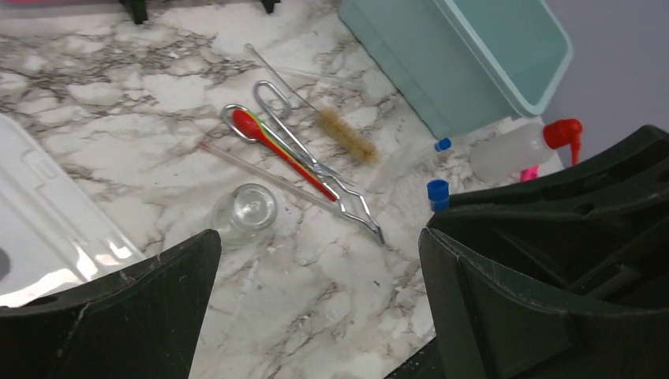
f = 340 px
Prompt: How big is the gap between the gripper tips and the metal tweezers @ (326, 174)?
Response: 9.5 in.

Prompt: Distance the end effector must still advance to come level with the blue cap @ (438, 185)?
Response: 2.3 in.

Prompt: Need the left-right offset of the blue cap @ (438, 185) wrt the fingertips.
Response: 2.8 in to the right.

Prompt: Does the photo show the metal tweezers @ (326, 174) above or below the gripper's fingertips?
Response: Above.

